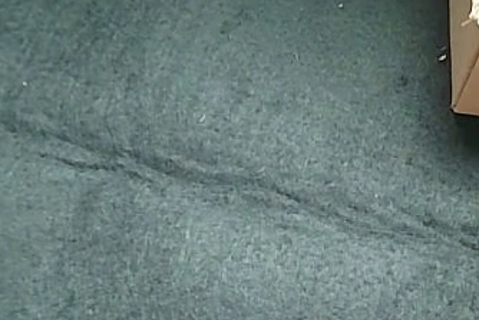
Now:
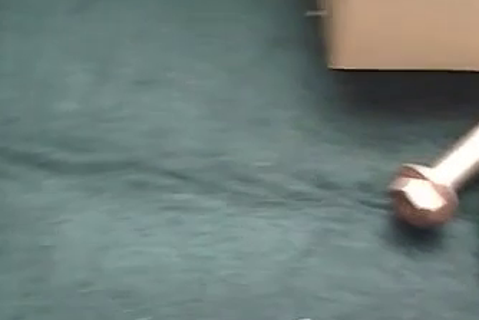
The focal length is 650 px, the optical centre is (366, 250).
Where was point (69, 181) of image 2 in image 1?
[195, 190]
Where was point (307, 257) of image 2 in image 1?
[408, 291]
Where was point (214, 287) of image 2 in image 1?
[317, 308]
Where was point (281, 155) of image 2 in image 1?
[392, 189]
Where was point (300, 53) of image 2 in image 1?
[418, 93]
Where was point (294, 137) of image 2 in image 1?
[406, 172]
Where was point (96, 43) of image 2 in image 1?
[232, 63]
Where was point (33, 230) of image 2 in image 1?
[159, 231]
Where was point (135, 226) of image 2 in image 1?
[250, 239]
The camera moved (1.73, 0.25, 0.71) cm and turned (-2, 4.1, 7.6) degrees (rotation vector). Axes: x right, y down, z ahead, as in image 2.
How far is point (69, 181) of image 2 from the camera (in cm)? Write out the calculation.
In image 1: (195, 190)
Lens distortion: small
Without the rotation = (195, 190) rotated by (2, -4.1, -7.6) degrees = (136, 192)
Parallax in x = 136 - 69 = 67 px
Pixels from centre = 136 - 366 = -230 px
Depth = (focal length · move right - pixels from centre · move ahead) / parallax = (650 · 1.73 - (-230) · 0.71) / 67 = (1124.5 - (-163.3)) / 67 = 1287.8 / 67 = 19.2 cm
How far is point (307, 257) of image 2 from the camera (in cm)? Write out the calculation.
In image 1: (408, 291)
Lens distortion: small
Without the rotation = (408, 291) rotated by (2, -4.1, -7.6) degrees = (365, 265)
Parallax in x = 365 - 307 = 58 px
Pixels from centre = 365 - 366 = -1 px
Depth = (focal length · move right - pixels from centre · move ahead) / parallax = (650 · 1.73 - (-1) · 0.71) / 58 = (1124.5 - (-0.71)) / 58 = 1125.21 / 58 = 19.4 cm
